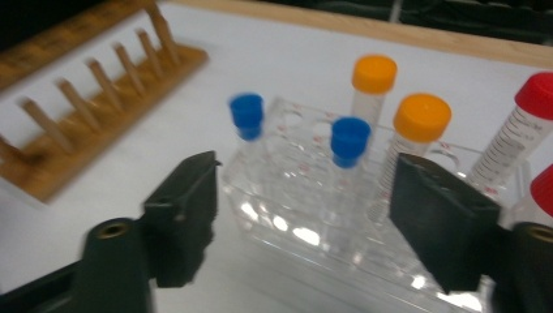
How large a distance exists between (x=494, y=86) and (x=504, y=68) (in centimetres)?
4.1

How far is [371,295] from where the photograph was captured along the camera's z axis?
0.603 ft

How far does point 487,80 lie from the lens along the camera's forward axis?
0.317 meters

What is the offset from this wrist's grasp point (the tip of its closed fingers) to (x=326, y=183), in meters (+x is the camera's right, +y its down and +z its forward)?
(0.020, 0.009, 0.047)

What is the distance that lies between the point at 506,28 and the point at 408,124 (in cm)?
196.5

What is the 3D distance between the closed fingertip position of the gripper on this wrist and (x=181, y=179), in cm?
4.9

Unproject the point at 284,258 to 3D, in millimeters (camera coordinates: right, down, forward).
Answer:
(6, 74, 202)

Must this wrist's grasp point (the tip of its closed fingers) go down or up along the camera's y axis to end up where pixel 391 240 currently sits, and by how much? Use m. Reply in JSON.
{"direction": "down", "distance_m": 0.034}

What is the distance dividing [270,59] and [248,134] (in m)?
0.256

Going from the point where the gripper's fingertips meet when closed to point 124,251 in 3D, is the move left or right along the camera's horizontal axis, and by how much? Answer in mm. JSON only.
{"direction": "left", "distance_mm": 40}

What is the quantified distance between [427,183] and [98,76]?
27.8 cm

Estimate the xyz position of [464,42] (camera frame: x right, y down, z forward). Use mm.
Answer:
(272, -164, 405)

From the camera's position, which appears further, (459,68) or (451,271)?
(459,68)

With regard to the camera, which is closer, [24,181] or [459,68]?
[24,181]

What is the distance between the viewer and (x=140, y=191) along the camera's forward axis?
0.246m

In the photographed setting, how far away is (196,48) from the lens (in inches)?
14.37

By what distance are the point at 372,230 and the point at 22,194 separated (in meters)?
0.294

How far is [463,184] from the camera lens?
0.076m

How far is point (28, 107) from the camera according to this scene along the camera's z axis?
0.699 ft

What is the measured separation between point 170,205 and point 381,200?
11.8 cm

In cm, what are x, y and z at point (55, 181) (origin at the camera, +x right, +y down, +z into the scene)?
(-18.9, 2.2, 24.0)

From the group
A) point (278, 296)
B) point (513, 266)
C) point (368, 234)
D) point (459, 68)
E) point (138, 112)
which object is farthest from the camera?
point (459, 68)

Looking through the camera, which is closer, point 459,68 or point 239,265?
point 239,265

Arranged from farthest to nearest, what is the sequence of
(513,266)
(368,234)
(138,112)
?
(138,112)
(368,234)
(513,266)

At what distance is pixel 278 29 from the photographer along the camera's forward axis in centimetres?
41.6

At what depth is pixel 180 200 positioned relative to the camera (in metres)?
0.067

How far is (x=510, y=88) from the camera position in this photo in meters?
0.306
